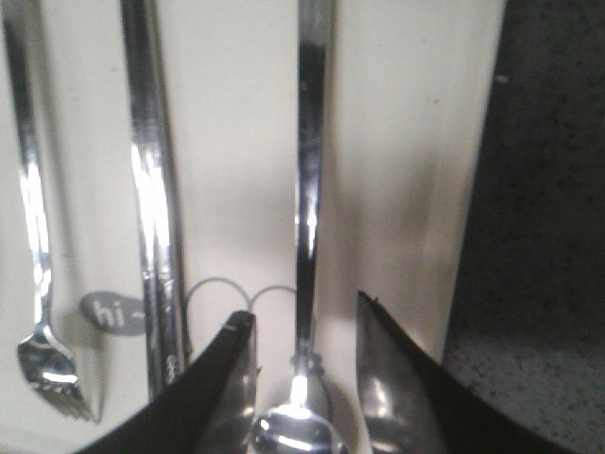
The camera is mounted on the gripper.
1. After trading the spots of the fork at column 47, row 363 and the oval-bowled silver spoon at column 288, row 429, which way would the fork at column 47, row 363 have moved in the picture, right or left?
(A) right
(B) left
A
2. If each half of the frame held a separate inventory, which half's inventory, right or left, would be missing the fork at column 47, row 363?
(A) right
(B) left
A
